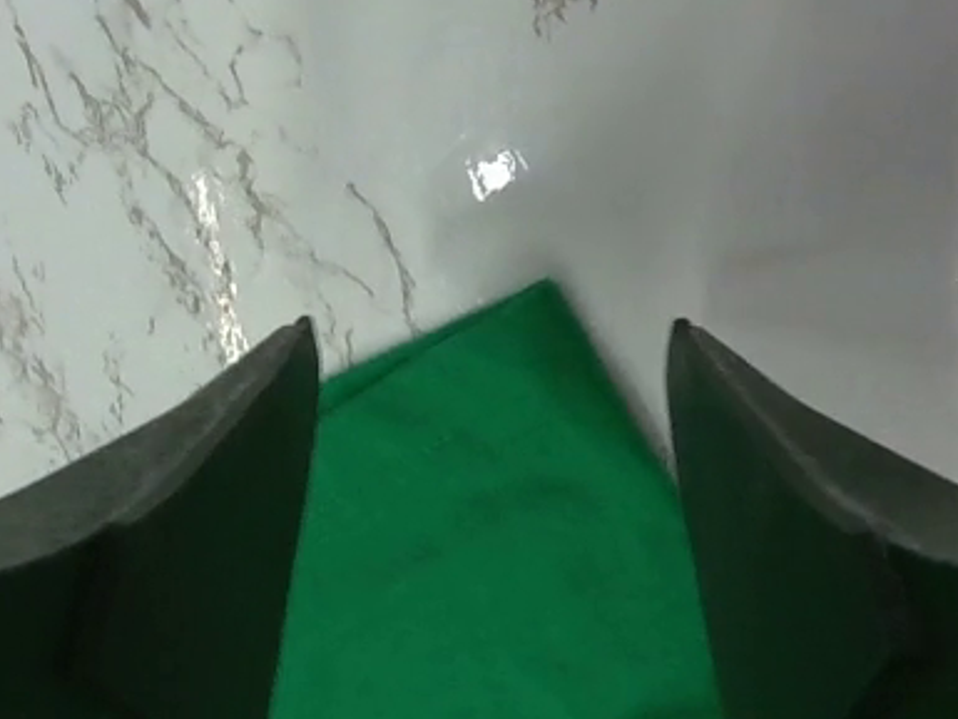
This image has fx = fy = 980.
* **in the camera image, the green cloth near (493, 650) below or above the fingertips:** below
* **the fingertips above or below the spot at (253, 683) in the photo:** above
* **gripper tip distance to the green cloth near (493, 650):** 0.075m
